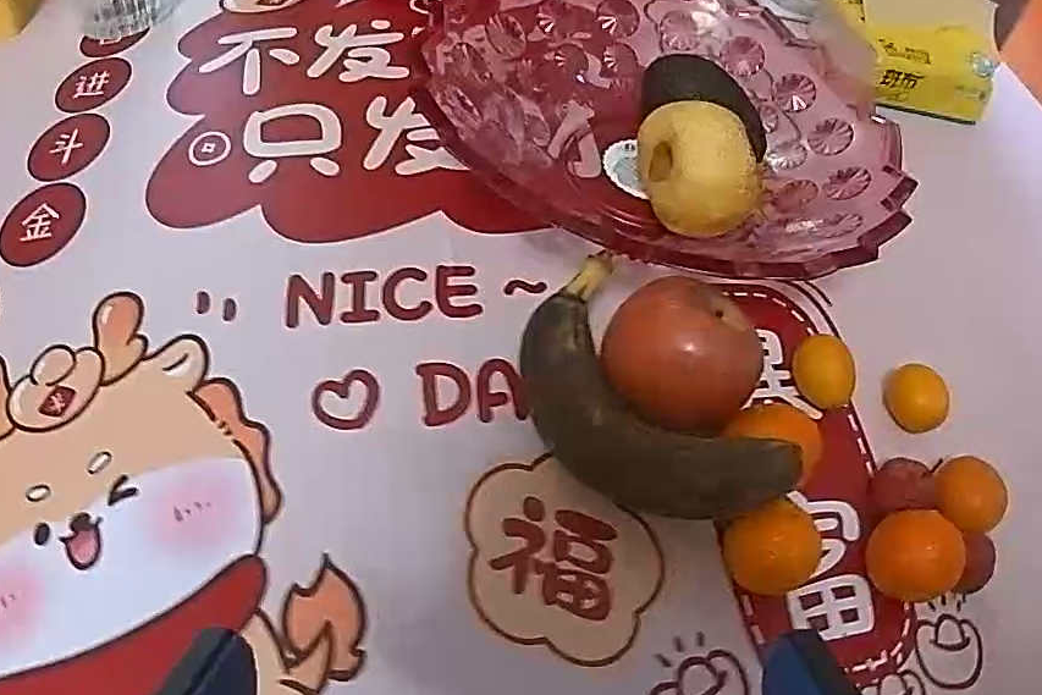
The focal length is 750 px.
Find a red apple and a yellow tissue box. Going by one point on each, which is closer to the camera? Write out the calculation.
Red apple: pixel (684, 354), depth ≈ 29.1 cm
Yellow tissue box: pixel (929, 28), depth ≈ 46.3 cm
Depths: 29.1 < 46.3
Answer: red apple
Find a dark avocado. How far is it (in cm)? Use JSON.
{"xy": [677, 78], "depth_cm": 38.0}
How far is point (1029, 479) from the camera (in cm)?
34.6
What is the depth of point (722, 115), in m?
0.338
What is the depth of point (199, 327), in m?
0.331
